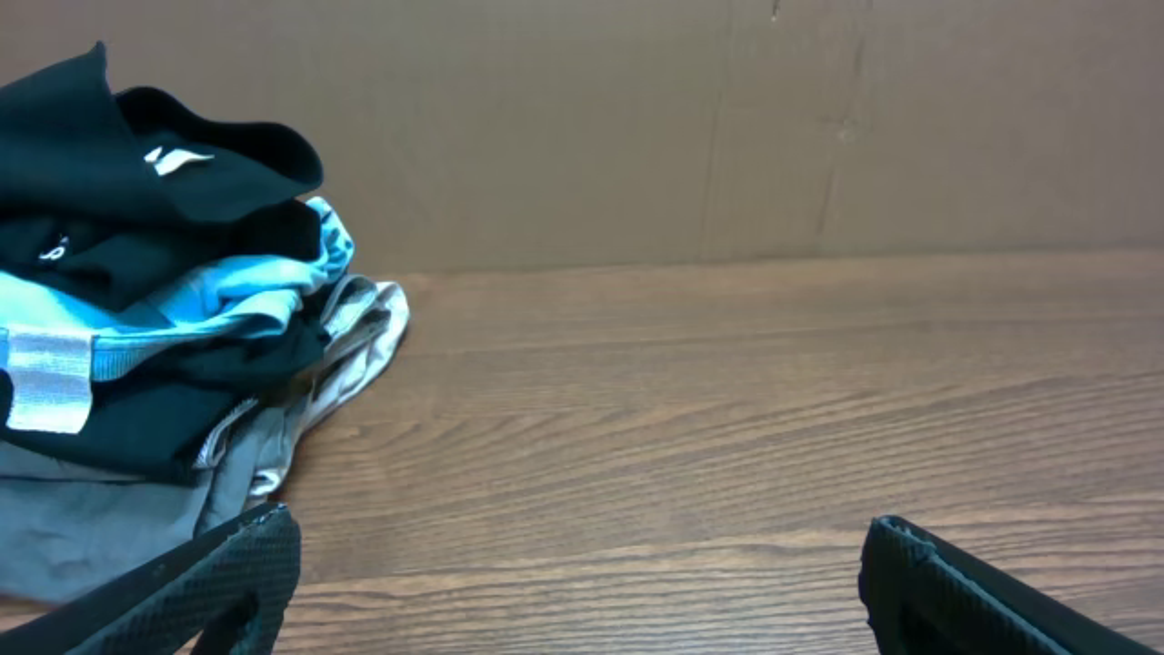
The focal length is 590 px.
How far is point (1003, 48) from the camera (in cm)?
60.1
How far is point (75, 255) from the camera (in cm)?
25.0
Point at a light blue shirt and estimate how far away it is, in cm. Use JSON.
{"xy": [237, 299], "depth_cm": 30.4}
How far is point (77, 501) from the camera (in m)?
0.261
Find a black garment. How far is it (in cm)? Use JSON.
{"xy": [159, 408], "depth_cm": 26.6}
